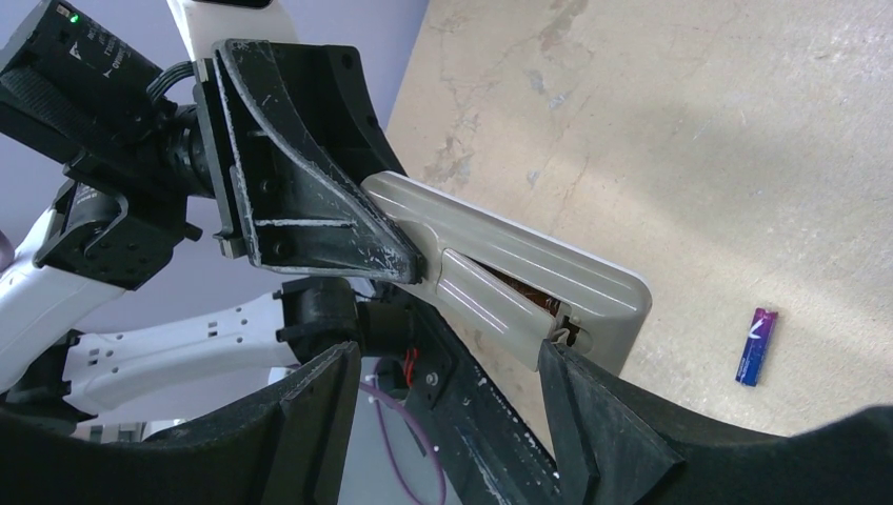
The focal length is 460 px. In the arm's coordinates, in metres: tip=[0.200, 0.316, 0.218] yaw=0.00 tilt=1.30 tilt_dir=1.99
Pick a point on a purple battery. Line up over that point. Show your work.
Purple battery: at (763, 318)
Going straight down, the gripper lands at: (529, 344)
Error right in the image ≈ 0.018 m
Error up in the image ≈ 0.019 m
Image right, in the arm's axes = (cos(yaw), sin(yaw)) = (cos(0.00), sin(0.00)) = (1.000, 0.000)
Image up, in the arm's axes = (-sin(yaw), cos(yaw)) = (0.000, 1.000)
Move = error right × image right + error up × image up = 0.018 × (1.000, 0.000) + 0.019 × (0.000, 1.000) = (0.018, 0.019) m
New position = tip + move = (0.200, 0.316) + (0.018, 0.019) = (0.218, 0.335) m
Distance to move = √(0.018² + 0.019²) = 0.026 m
Lined up before moving (within 0.02 m)? 0.026 ≥ 0.02, so no
